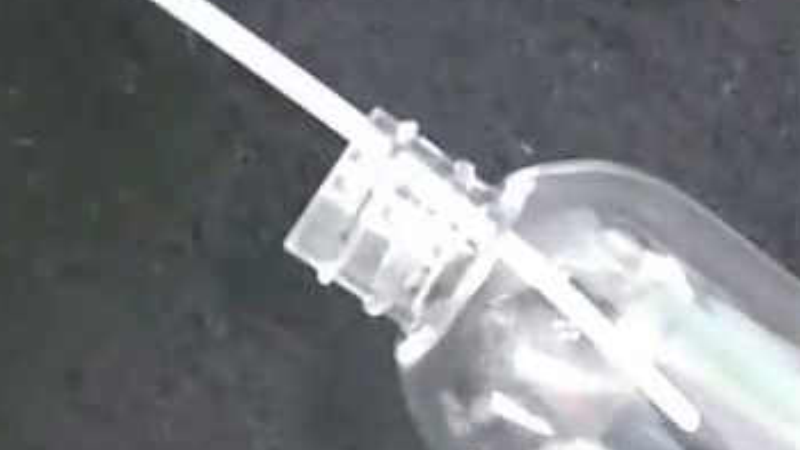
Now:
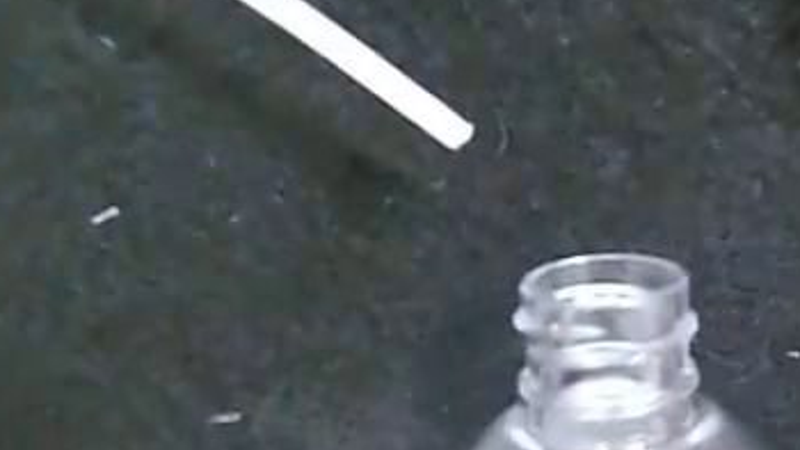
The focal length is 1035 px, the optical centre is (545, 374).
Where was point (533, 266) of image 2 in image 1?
out of view
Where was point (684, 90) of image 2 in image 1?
out of view
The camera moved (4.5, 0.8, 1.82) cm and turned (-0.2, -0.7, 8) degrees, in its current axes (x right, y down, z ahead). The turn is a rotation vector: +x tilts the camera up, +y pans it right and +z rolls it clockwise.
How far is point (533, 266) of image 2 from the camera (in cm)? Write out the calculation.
Same point in image 1: out of view, so can't triangulate
Depth by eye ≈ 13.2 cm
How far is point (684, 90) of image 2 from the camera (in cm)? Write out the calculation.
Same point in image 1: out of view, so can't triangulate
Depth by eye ≈ 12.7 cm
